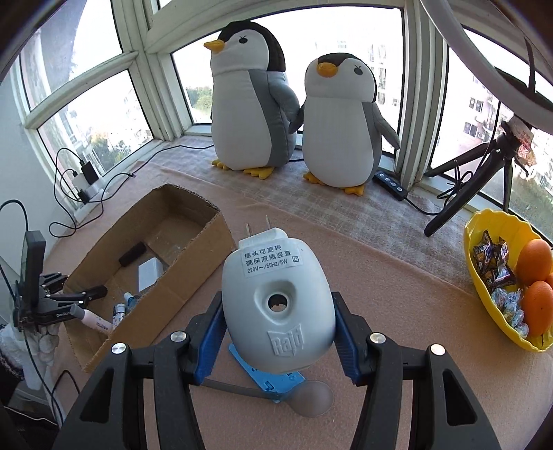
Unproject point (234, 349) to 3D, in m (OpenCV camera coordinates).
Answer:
(-0.044, 0.110, 0.193)

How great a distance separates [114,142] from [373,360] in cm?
81.2

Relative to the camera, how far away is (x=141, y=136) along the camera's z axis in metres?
0.58

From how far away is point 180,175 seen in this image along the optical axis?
437mm

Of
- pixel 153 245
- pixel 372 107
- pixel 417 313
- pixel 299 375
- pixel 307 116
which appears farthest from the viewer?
pixel 153 245

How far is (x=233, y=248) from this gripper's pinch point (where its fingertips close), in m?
0.16

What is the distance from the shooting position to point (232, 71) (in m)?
0.26

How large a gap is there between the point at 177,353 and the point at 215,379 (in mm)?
152

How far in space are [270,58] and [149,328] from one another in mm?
415

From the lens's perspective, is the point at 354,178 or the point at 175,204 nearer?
the point at 354,178

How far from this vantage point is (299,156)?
1.343 ft

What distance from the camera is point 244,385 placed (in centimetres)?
17.1

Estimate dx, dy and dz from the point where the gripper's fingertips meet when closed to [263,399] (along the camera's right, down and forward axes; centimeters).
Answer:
(-1.4, 11.4, 3.1)

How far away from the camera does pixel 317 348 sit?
0.08 meters

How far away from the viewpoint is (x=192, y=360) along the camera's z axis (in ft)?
0.21

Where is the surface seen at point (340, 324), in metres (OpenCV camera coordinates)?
(0.028, 0.037, 0.086)

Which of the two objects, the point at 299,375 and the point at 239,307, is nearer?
the point at 239,307

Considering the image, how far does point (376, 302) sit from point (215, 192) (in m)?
0.31

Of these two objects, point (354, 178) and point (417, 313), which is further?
point (354, 178)

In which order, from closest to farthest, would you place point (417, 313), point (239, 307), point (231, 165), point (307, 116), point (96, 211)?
point (239, 307)
point (417, 313)
point (307, 116)
point (231, 165)
point (96, 211)

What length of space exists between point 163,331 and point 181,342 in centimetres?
18.9

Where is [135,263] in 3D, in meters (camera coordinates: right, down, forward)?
(-0.227, 0.036, 0.285)

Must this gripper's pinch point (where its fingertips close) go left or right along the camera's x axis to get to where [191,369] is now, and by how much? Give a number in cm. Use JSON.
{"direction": "left", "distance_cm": 3.1}

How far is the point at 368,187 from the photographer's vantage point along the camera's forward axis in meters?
0.33

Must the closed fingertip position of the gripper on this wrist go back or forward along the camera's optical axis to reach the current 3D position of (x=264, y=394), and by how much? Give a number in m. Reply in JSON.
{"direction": "forward", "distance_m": 0.028}

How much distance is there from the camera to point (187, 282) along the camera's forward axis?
0.22 metres

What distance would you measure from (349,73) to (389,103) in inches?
5.06
